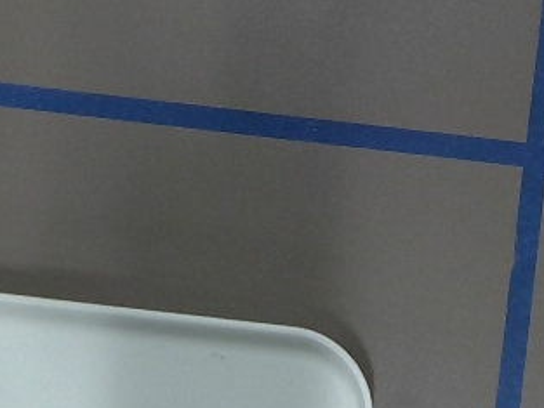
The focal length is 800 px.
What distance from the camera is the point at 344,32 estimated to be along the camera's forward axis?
330mm

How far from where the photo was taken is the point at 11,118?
0.350 metres

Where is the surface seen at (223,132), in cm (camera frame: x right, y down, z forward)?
(-2.0, -3.0, 33.9)

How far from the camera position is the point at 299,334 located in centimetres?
33.1

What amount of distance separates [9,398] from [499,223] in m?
0.217

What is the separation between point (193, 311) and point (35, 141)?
9.8 centimetres

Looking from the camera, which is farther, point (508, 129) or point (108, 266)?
point (108, 266)

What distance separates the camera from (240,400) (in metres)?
0.341

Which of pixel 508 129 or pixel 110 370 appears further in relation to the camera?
pixel 110 370

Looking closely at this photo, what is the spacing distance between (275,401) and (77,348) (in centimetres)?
8.5

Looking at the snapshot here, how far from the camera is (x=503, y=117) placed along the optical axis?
1.062ft

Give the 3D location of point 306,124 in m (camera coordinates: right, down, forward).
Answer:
(0.015, -0.033, 0.335)

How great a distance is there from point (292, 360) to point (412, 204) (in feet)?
0.267

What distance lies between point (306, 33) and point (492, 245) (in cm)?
11.8

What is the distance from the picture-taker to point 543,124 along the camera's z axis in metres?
0.322

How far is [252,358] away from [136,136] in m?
0.105

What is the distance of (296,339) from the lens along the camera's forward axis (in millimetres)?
335

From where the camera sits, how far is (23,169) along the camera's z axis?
35.1 centimetres

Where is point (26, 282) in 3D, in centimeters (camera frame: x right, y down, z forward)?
(-10.2, 3.2, 35.3)

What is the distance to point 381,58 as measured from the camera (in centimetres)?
32.9
